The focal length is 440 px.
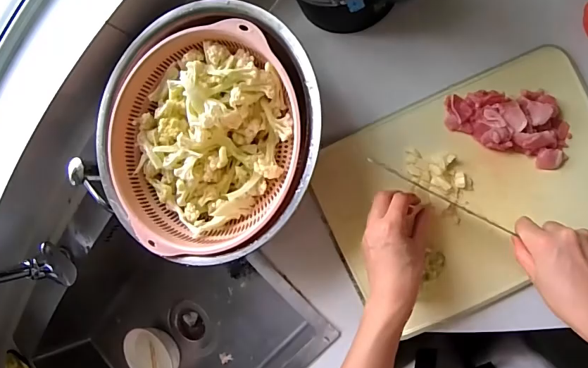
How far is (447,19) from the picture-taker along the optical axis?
52.4 centimetres

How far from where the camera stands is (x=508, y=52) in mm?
500

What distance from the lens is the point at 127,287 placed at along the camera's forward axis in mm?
934

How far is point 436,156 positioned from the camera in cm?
52.6

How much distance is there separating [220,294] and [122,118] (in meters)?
0.435

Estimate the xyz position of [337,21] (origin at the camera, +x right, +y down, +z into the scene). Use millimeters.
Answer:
(51, -213, 546)

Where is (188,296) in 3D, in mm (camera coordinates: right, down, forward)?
(-233, 235, 888)

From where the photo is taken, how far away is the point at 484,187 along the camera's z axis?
51.3cm

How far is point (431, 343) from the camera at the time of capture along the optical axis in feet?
2.087

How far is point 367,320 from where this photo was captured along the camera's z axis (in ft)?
1.497

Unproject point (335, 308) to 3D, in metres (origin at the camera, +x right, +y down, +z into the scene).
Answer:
(0.053, 0.175, 0.599)

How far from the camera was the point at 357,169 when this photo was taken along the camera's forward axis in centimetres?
56.4

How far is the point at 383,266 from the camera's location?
0.457 metres
